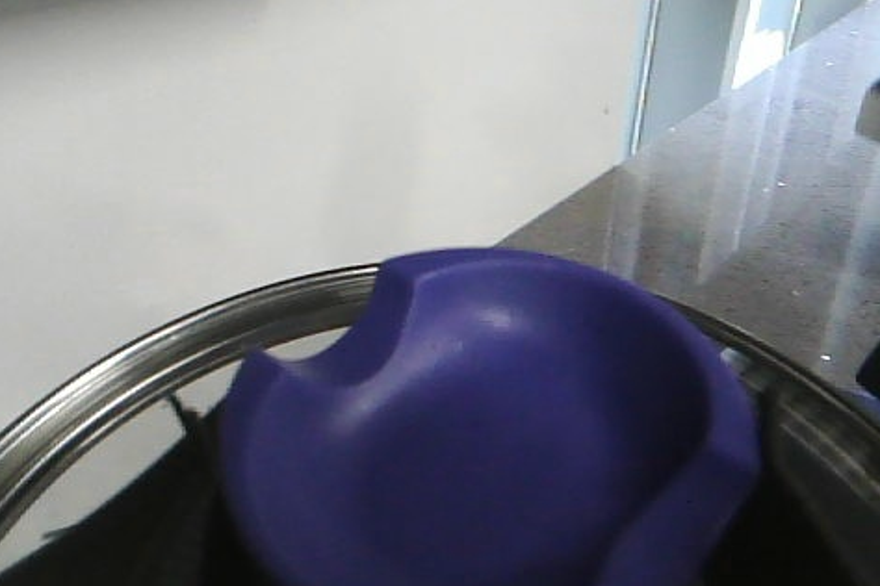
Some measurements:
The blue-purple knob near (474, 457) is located 1.0 centimetres from the end effector's fingertips.
